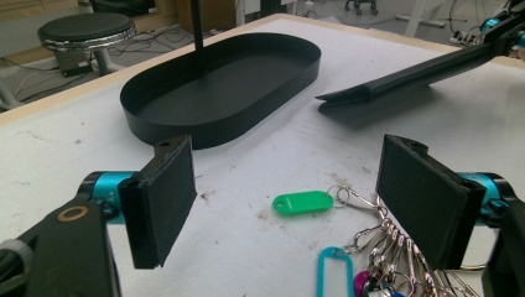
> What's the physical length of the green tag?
0.046 m
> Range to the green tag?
0.212 m
